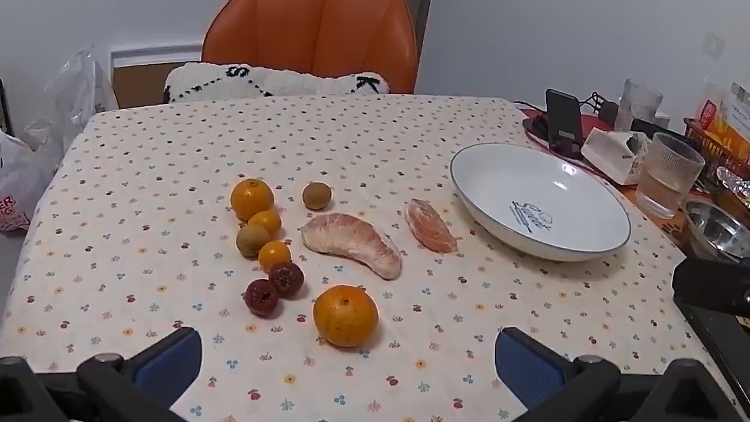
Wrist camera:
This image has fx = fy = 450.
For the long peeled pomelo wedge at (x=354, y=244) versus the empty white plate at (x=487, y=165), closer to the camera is the long peeled pomelo wedge.
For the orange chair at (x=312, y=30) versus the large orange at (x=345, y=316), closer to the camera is the large orange.
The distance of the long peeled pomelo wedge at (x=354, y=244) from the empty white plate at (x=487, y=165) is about 21.7 centimetres.
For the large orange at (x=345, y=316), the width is 4.4 centimetres.
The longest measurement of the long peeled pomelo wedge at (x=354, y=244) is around 8.7 centimetres.
